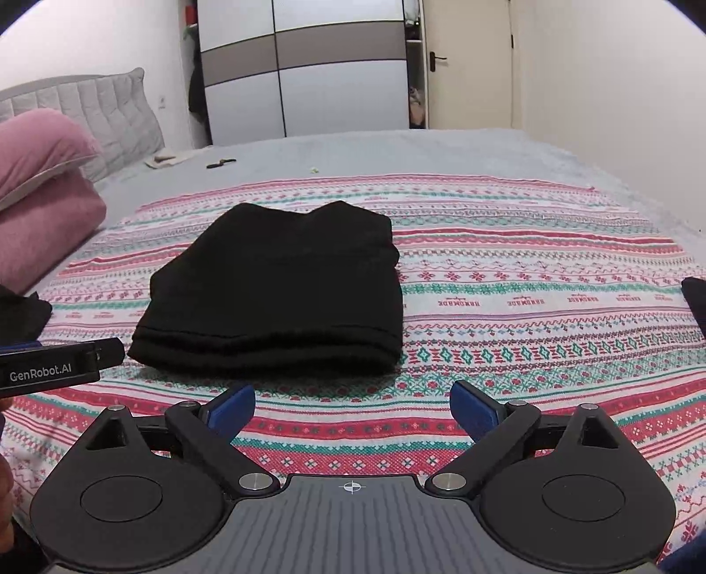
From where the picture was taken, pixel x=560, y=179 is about 67 centimetres away.
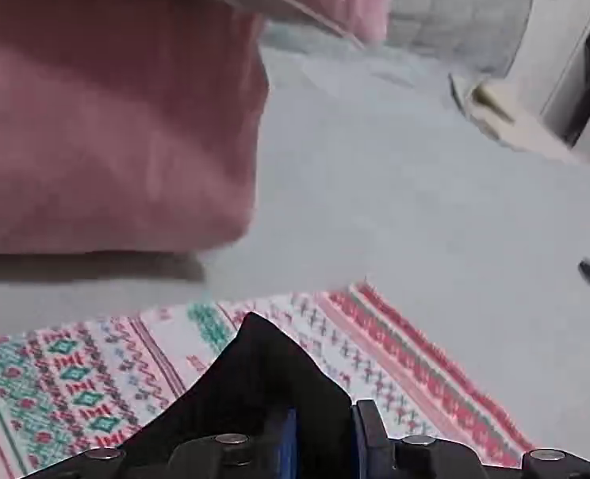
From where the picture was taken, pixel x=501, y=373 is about 36 centimetres away.
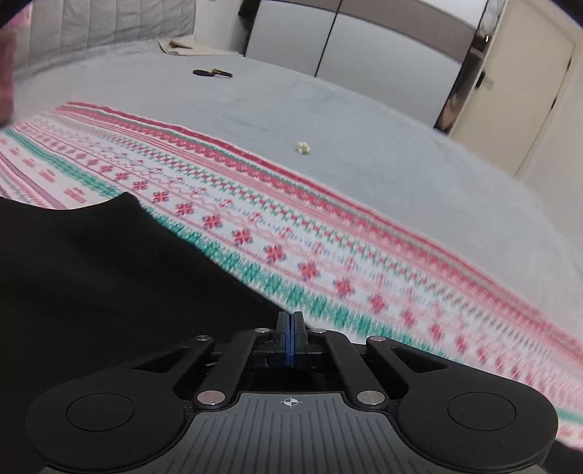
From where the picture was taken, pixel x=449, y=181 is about 44 centimetres away.
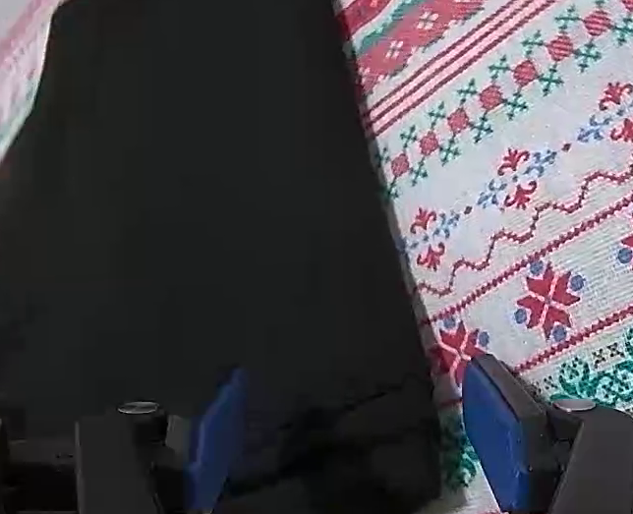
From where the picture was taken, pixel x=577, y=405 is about 12 centimetres away.
